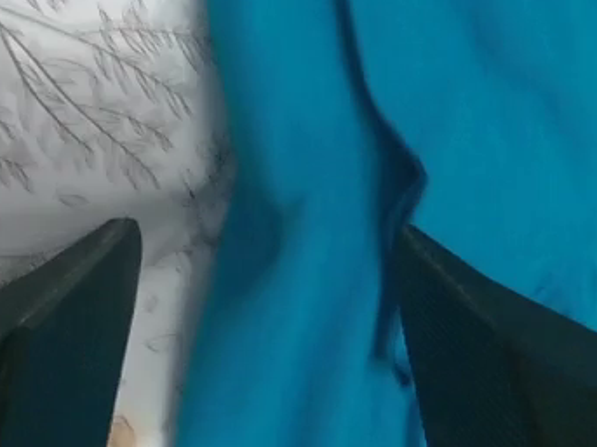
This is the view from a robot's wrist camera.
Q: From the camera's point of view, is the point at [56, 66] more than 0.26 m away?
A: No
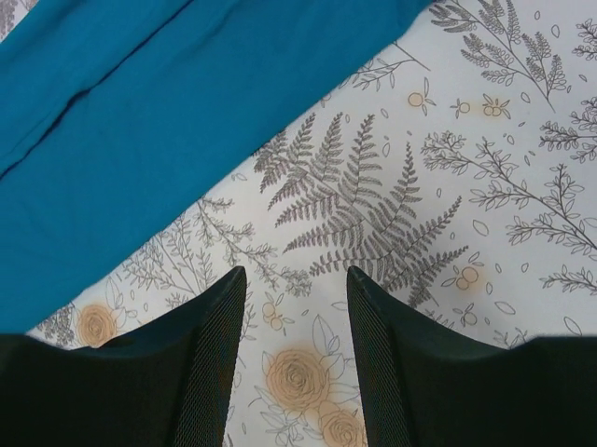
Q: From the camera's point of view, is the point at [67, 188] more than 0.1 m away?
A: Yes
